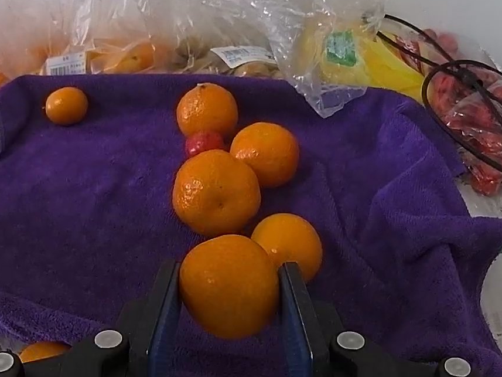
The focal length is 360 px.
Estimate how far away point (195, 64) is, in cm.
28.1
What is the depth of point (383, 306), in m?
0.149
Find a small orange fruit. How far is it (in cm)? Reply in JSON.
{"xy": [227, 274], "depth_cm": 10.1}
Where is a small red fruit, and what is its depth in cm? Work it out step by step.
Position in the image: (211, 139)
Opposite edges: (185, 147), (222, 137)
Span in the image = √((222 - 185)² + (147 - 137)²) = 38 px
Real span ≈ 2.4 cm
Depth = focal length · real span / span in the image = 360 · 2.4 / 38 = 22.7 cm
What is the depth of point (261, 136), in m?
0.204
